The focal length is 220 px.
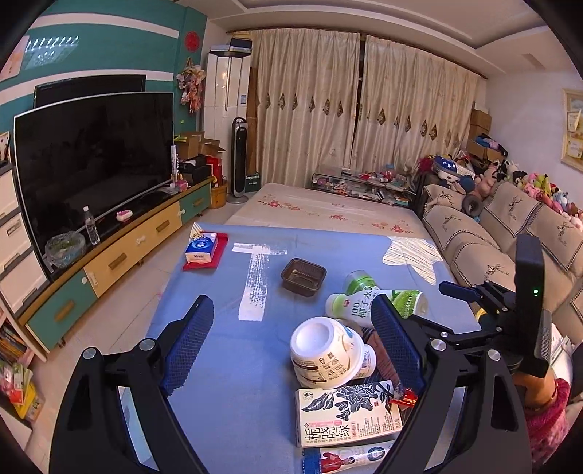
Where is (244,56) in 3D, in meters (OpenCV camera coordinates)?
(-0.511, -2.078, 1.871)

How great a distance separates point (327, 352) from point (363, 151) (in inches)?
113.76

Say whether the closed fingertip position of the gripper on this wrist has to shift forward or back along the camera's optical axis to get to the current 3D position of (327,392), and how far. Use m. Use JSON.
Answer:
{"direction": "forward", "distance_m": 0.077}

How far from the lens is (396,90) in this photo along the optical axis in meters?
2.067

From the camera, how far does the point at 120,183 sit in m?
1.283

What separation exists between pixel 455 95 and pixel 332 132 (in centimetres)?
181.8

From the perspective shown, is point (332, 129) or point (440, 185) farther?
point (332, 129)

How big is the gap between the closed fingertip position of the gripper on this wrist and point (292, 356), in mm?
137

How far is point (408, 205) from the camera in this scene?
235.0cm

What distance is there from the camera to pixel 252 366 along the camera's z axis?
0.258 metres

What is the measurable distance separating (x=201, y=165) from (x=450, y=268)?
2.350m

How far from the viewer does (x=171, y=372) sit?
2.46 inches

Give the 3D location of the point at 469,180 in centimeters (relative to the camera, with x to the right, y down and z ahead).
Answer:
(188.9, -62.9, 172.3)

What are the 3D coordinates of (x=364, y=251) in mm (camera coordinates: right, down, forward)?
(176, 25, 502)

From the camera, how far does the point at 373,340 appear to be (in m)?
0.268

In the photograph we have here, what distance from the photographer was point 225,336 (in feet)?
0.963

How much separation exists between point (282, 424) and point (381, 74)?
3.082m

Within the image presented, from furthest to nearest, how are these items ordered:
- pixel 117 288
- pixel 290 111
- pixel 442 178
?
pixel 290 111
pixel 442 178
pixel 117 288

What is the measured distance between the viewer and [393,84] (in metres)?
2.034

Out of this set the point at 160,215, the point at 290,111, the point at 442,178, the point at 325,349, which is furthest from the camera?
the point at 290,111

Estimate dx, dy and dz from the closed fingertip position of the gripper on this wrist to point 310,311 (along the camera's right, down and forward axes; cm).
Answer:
(3.5, 8.1, 22.2)

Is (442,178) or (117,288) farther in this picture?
(442,178)

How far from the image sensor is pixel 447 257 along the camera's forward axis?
55.39 inches

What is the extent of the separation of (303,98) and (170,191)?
1.902 metres

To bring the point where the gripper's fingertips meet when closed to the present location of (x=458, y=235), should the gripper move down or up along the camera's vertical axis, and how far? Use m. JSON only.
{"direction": "up", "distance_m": 0.070}

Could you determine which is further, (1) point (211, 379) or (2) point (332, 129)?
(2) point (332, 129)

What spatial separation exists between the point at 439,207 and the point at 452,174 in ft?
1.695
